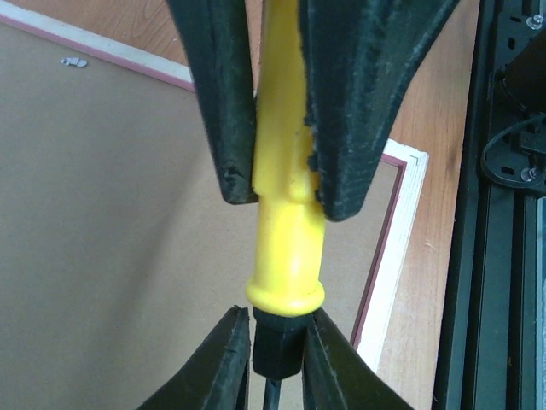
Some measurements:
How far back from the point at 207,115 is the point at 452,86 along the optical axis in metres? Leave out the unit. 0.246
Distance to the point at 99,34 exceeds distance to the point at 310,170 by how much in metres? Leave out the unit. 0.242
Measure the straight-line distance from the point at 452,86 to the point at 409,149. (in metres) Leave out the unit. 0.100
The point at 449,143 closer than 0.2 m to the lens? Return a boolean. False
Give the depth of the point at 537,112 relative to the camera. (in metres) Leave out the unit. 0.282
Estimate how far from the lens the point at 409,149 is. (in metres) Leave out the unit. 0.269
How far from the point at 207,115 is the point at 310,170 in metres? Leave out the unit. 0.023
